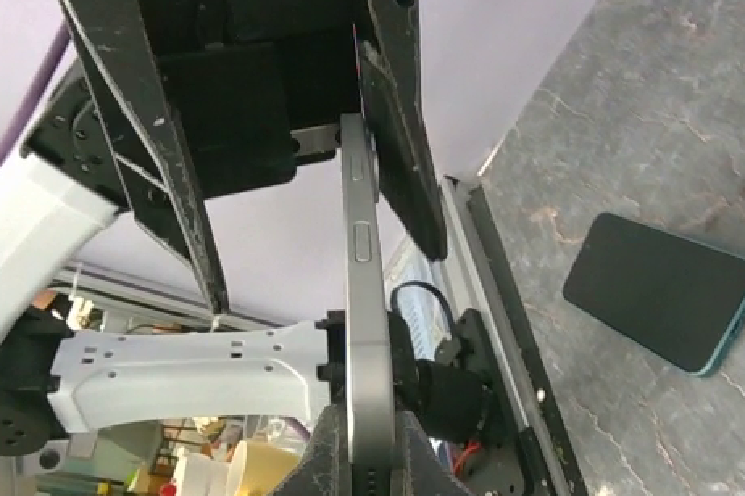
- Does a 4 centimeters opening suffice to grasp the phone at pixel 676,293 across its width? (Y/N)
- N
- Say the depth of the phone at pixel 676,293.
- About 377 millimeters
